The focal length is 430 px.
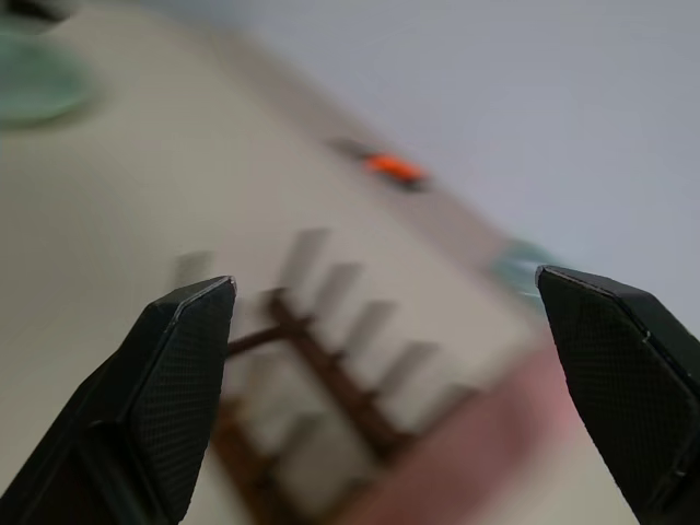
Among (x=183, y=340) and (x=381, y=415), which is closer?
(x=183, y=340)

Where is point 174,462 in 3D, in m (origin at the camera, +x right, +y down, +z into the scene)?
(-0.027, 0.032, 0.068)

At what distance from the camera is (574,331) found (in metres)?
0.087

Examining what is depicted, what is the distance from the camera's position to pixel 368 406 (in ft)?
0.967

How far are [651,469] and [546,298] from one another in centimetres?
4.2

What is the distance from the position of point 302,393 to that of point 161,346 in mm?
245

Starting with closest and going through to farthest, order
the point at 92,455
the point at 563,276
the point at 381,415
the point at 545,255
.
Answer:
the point at 92,455, the point at 563,276, the point at 381,415, the point at 545,255

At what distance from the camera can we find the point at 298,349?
31.6 cm

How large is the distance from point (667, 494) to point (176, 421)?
0.247ft

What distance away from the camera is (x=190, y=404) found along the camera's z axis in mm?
75

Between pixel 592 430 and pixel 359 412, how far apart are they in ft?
0.730

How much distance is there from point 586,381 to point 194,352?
7.4cm

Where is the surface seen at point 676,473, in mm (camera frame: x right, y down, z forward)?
(48, 31, 62)

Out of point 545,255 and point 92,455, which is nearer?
point 92,455

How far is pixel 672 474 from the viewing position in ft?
0.202

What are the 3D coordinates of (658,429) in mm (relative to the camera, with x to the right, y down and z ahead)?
(47, 25, 63)

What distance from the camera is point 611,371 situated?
7.4 centimetres

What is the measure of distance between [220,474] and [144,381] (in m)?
0.211

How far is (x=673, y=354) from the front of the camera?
6.2cm

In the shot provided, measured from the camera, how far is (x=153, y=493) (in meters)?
0.064

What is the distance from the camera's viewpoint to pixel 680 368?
0.061 metres

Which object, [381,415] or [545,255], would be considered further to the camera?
[545,255]

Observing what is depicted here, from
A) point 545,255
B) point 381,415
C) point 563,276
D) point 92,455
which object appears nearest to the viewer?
point 92,455
